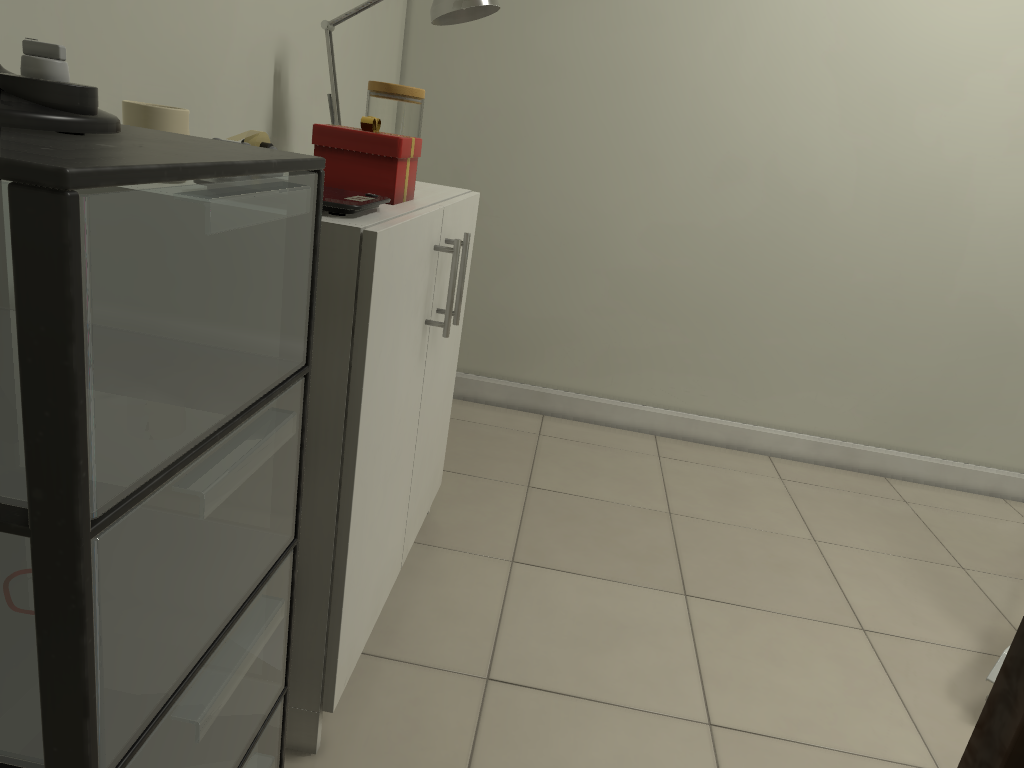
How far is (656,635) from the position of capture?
154.5 cm

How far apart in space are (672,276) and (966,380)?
1.037 meters

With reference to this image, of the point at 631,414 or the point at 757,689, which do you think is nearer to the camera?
the point at 757,689

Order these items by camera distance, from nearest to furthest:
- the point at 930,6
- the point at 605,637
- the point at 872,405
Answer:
the point at 605,637 < the point at 930,6 < the point at 872,405

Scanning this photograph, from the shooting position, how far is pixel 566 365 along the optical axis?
2.618 meters

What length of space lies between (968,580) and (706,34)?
172.0 centimetres

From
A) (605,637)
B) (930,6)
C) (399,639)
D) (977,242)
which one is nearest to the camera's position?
(399,639)

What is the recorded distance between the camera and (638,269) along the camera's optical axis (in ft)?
8.168

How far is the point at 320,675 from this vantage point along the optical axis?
108.8 centimetres

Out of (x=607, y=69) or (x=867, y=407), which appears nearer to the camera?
(x=607, y=69)

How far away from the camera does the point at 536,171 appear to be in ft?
7.976

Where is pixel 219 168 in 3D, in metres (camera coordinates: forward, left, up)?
(0.546, 0.214, 0.158)

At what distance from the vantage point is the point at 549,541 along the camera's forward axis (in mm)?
1840

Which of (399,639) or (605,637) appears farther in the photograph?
(605,637)

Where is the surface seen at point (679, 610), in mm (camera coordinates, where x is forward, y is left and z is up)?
(1643, -369, -499)

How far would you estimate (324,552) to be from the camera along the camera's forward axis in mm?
1023

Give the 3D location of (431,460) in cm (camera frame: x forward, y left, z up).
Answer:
(162.9, 17.6, -16.7)

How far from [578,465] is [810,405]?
881 millimetres

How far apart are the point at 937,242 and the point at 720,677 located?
165.9cm

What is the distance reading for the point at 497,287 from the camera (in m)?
2.562

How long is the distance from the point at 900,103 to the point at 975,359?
868mm

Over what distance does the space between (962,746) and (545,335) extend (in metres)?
1.644

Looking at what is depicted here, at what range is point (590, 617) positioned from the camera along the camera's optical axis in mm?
1569
